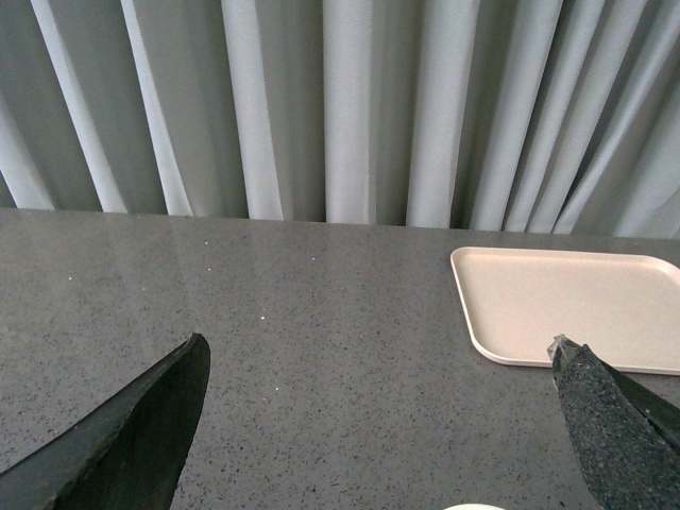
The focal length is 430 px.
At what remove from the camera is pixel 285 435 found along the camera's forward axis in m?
0.350

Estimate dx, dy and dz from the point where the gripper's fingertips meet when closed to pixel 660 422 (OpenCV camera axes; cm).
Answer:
(4.5, 0.6, -3.1)

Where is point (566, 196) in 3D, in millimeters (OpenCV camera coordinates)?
(353, -101, 653)

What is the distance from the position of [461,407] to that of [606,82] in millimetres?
450

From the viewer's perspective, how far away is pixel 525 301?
1.689 feet

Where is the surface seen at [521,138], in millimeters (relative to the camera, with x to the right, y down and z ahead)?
(257, -173, 594)

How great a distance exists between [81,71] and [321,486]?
0.612 m

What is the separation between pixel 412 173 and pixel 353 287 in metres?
0.230

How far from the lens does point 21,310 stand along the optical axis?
0.494 m

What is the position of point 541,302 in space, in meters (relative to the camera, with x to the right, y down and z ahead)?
(0.246, 0.050, 0.513)

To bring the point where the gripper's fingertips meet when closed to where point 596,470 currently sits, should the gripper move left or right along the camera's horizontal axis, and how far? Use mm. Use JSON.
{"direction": "right", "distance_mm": 43}

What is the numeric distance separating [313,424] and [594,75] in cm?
53.6

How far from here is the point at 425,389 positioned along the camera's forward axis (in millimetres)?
394

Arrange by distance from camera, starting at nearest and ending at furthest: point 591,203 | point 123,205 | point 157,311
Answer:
point 157,311 < point 591,203 < point 123,205

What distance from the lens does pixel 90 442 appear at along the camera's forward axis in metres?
0.065

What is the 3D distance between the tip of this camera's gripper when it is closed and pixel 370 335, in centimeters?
36.2

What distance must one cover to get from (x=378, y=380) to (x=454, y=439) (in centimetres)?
8.6

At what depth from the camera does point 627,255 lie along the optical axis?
59.2 centimetres

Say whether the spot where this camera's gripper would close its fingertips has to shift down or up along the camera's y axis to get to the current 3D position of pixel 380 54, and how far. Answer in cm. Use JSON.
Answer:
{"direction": "up", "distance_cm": 29.0}

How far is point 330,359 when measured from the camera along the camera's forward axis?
16.74 inches

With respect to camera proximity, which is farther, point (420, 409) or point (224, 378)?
point (224, 378)

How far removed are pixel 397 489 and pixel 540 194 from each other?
505 millimetres

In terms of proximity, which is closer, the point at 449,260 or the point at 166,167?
the point at 449,260

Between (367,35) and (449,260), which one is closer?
(367,35)

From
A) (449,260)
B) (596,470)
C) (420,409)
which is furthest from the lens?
(449,260)

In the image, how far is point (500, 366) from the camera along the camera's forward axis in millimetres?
421

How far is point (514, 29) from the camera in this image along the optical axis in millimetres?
529
